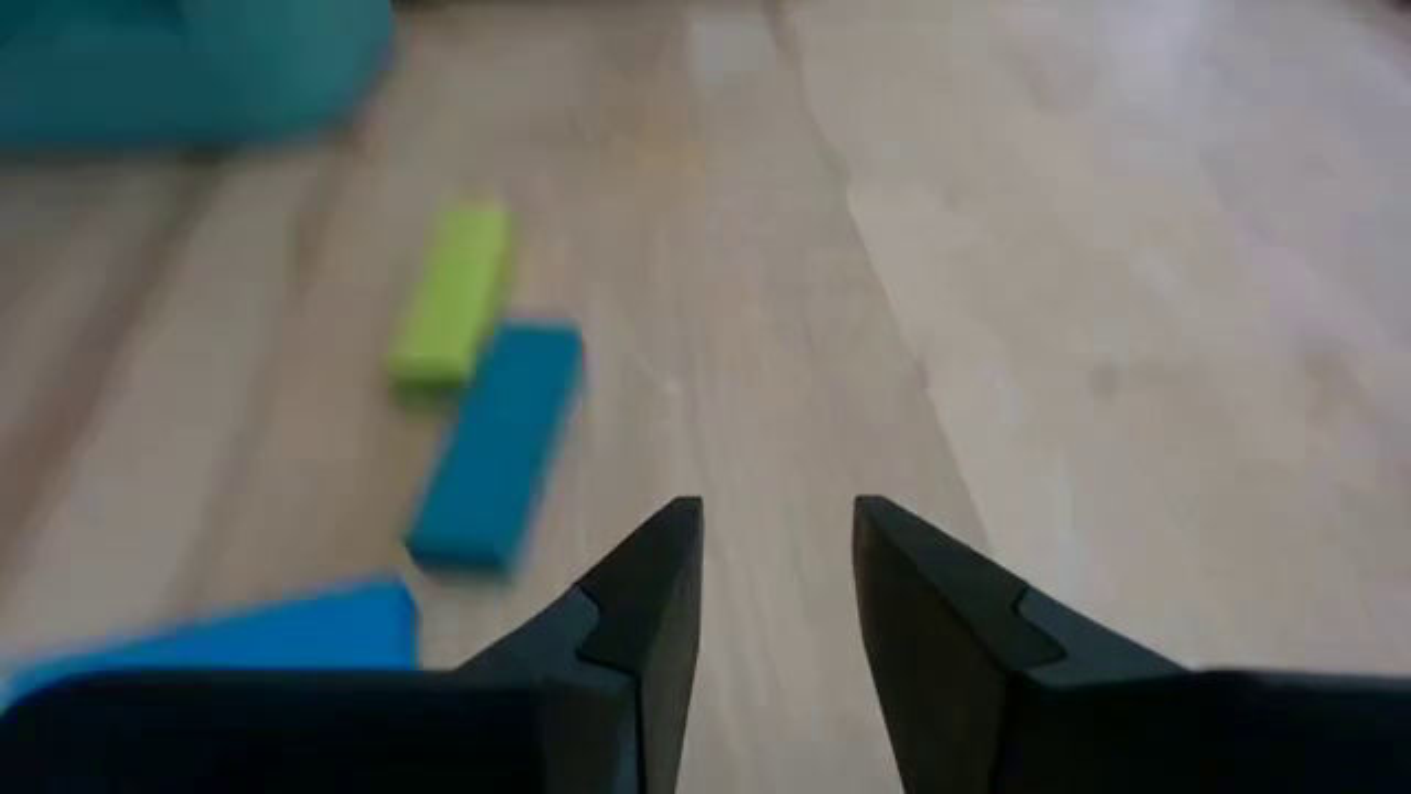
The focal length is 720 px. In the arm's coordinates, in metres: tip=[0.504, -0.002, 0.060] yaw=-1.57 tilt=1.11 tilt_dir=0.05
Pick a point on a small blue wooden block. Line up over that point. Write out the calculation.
Small blue wooden block: pixel (516, 400)
Where the gripper would land: (782, 681)
Error right in the image ≈ -0.066 m
Error up in the image ≈ 0.069 m
Image right, in the arm's axes = (cos(yaw), sin(yaw)) = (cos(-1.57), sin(-1.57)) = (0.001, -1.000)
Image up, in the arm's axes = (-sin(yaw), cos(yaw)) = (1.000, 0.001)
Move = error right × image right + error up × image up = -0.066 × (0.001, -1.000) + 0.069 × (1.000, 0.001) = (0.069, 0.066) m
Target = tip + move = (0.504, -0.002) + (0.069, 0.066) = (0.573, 0.064) m
Length of the move = √(0.069² + 0.066²) = 0.095 m
Lined up already (within 0.02 m)? 0.095 ≥ 0.02, so no
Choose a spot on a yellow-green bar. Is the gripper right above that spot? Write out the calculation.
Yellow-green bar: pixel (448, 323)
Where the gripper would land: (782, 681)
Error right in the image ≈ -0.091 m
Error up in the image ≈ 0.099 m
Image right, in the arm's axes = (cos(yaw), sin(yaw)) = (cos(-1.57), sin(-1.57)) = (0.001, -1.000)
Image up, in the arm's axes = (-sin(yaw), cos(yaw)) = (1.000, 0.001)
Move = error right × image right + error up × image up = -0.091 × (0.001, -1.000) + 0.099 × (1.000, 0.001) = (0.099, 0.091) m
Target = tip + move = (0.504, -0.002) + (0.099, 0.091) = (0.603, 0.089) m
Length of the move = √(0.099² + 0.091²) = 0.134 m
Lined up (within 0.02 m)? 0.134 ≥ 0.02, so no
